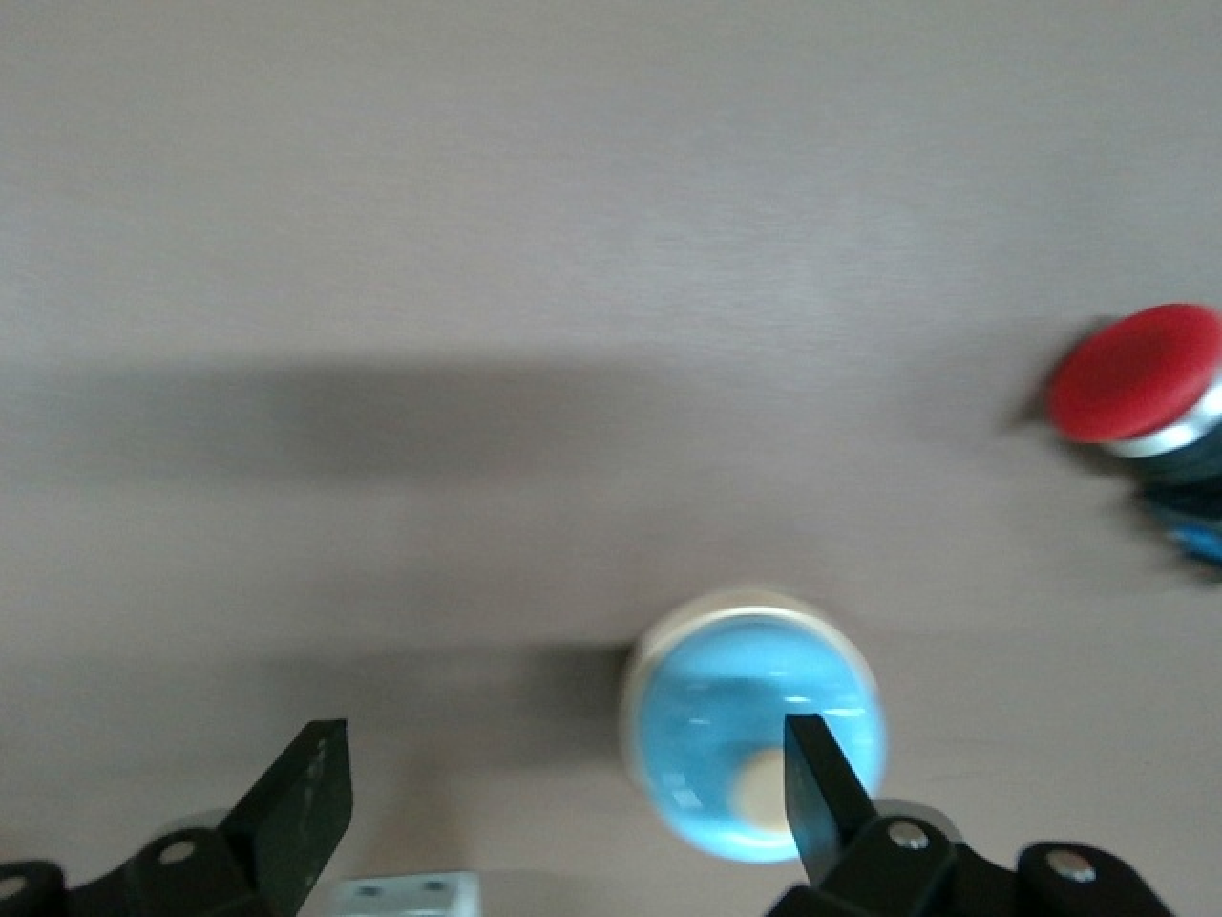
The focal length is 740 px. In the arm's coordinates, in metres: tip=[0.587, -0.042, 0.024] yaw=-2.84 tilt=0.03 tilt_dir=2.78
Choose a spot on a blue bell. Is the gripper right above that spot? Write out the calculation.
Blue bell: pixel (751, 721)
Going straight down, the gripper lands at: (570, 676)
Gap right in the picture ~ 0.041 m
Gap up in the picture ~ 0.003 m
Picture right, in the arm's axes = (cos(yaw), sin(yaw)) = (cos(-2.84), sin(-2.84)) = (-0.955, -0.297)
Picture up, in the arm's axes = (-sin(yaw), cos(yaw)) = (0.297, -0.955)
Move = gap right * picture right + gap up * picture up = 0.041 * (-0.955, -0.297) + 0.003 * (0.297, -0.955) = (-0.038, -0.015) m
New position = tip + move = (0.587, -0.042) + (-0.038, -0.015) = (0.549, -0.057) m
Distance to move = sqrt((-0.038)**2 + (-0.015)**2) = 0.041 m
Lined up (within 0.02 m)? 0.041 >= 0.02, so no
